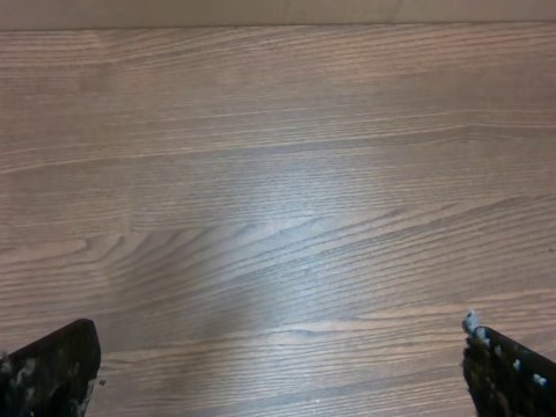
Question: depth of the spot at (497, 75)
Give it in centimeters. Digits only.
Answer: 51.5

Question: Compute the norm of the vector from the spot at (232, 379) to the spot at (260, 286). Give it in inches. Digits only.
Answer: 4.1

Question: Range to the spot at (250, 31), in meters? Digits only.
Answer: 0.484

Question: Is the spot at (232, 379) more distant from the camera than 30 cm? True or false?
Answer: True

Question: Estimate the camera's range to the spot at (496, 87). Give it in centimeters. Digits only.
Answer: 51.1

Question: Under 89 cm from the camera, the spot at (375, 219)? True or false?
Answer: True

